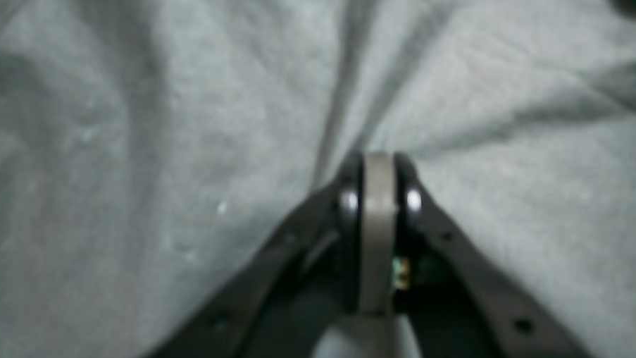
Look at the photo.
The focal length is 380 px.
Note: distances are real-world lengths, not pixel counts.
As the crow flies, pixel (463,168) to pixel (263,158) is seven centimetres.
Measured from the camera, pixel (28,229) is fifteen centimetres away.
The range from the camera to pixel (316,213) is nine centimetres.
